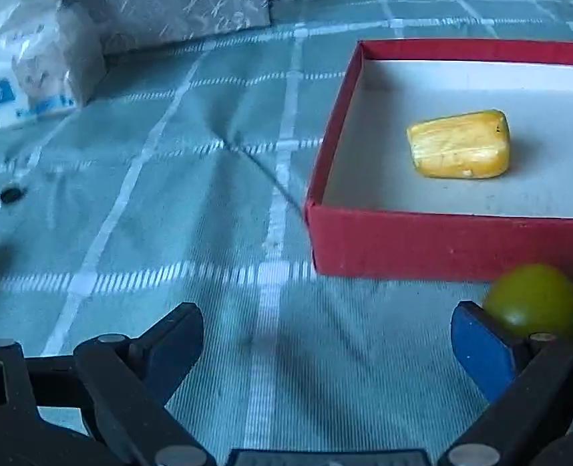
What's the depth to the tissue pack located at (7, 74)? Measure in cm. 34 cm.
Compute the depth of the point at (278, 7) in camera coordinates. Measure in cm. 52 cm.
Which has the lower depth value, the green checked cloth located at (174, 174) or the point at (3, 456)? The point at (3, 456).
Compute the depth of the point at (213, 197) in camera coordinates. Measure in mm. 247 mm.
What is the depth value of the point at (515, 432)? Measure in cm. 6 cm.
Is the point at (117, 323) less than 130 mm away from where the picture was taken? No.
